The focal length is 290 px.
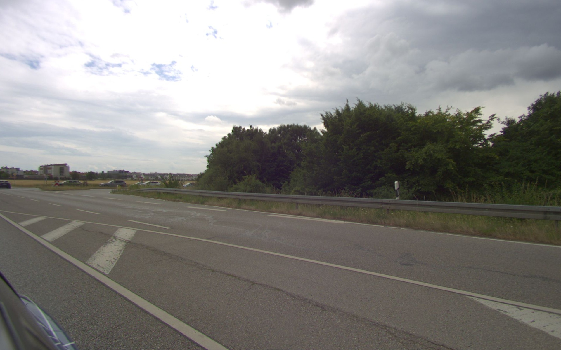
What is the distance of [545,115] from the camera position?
16305 millimetres

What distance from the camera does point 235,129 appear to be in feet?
140

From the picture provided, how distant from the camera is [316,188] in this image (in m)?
17.9

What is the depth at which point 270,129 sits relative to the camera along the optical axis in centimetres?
3877

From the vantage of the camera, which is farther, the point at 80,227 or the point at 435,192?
the point at 435,192

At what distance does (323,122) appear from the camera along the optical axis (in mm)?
20215

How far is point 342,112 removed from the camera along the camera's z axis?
70.6 feet

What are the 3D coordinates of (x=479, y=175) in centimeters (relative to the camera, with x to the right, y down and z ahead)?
(1069, 5, 1532)

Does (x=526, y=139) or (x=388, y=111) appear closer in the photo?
(x=526, y=139)

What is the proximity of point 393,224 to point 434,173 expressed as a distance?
9545 mm

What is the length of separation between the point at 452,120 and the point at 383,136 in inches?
157

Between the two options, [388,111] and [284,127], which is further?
[284,127]

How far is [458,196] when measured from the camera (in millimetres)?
15583

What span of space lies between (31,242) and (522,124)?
21999 millimetres

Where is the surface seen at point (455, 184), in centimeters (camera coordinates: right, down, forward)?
(921, 52, 1499)

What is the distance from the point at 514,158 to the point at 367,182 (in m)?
7.26

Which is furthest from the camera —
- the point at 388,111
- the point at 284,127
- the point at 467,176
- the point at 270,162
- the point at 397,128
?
the point at 284,127

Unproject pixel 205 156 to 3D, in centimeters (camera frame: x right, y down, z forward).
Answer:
(-925, -219, 3824)

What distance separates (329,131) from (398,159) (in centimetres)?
471

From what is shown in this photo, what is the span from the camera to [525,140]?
53.6 ft

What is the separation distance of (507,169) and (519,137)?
3.07m

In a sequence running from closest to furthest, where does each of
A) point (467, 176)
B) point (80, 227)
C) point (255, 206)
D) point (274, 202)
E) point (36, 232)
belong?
point (36, 232) < point (80, 227) < point (255, 206) < point (274, 202) < point (467, 176)

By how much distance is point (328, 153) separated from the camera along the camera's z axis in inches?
691
